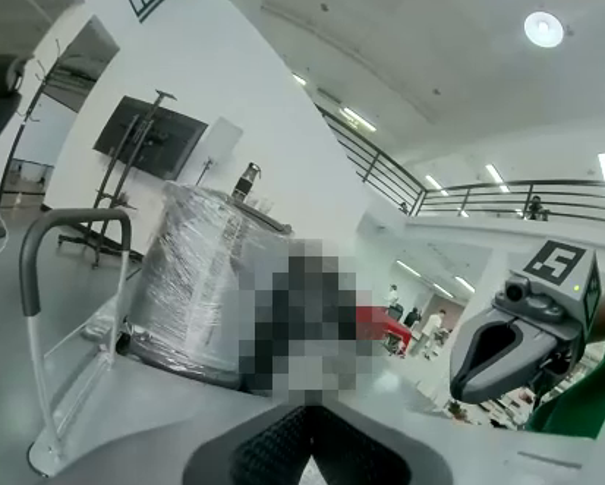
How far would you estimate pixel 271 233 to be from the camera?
1055 mm

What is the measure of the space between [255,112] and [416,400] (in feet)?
13.068

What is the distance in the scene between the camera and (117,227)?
2.186 meters

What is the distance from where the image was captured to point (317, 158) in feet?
8.539

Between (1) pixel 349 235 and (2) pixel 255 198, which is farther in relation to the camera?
(1) pixel 349 235

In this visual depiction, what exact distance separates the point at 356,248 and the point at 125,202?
4.885 meters

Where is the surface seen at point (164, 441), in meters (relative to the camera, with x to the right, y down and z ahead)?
(-0.499, 0.660, 0.504)

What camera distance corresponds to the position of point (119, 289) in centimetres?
68.4

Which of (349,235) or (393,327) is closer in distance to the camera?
(393,327)

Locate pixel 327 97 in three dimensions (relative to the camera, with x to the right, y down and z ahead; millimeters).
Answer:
(685, -4329, 6208)

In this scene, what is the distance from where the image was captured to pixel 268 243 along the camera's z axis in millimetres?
1053

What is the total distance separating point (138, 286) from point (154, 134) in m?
1.753

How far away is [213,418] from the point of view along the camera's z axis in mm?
721

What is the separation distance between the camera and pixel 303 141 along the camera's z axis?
2.542m

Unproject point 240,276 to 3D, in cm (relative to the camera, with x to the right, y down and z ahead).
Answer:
(-28.7, 15.1, 100.6)

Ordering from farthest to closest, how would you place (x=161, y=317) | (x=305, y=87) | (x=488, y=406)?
(x=305, y=87), (x=488, y=406), (x=161, y=317)

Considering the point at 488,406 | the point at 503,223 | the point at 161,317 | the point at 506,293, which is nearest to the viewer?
the point at 506,293

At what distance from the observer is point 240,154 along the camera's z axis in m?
2.351

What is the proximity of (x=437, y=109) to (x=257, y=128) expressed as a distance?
192.11 inches

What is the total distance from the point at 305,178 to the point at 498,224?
2836 millimetres

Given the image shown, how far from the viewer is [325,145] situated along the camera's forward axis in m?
2.628

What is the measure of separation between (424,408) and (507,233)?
2.673 metres

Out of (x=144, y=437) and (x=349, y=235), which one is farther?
(x=349, y=235)
